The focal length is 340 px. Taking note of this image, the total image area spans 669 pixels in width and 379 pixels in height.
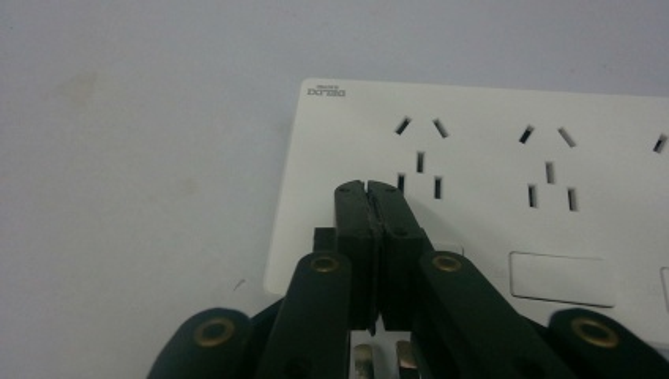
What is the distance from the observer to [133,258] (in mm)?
145

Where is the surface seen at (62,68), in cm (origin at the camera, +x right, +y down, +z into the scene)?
(-14.7, -6.5, 18.4)

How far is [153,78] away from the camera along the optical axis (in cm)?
17.7

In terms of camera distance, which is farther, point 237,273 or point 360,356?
point 237,273

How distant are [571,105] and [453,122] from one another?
0.044 m

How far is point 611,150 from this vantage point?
0.391 feet

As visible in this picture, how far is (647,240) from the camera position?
108mm

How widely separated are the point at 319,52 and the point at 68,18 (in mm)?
152

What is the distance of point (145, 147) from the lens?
0.535 feet

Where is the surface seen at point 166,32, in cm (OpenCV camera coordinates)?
(-9.2, -8.6, 18.7)

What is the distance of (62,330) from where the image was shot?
137mm

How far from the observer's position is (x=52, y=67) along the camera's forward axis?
18.5cm

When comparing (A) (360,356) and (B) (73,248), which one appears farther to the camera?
(B) (73,248)

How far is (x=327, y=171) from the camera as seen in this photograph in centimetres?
12.5

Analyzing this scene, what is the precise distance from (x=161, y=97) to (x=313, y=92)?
0.284 feet

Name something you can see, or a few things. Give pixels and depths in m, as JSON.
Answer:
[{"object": "strip", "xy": [489, 158], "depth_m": 0.122}]

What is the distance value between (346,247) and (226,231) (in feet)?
0.276

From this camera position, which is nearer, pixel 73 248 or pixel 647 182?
pixel 647 182
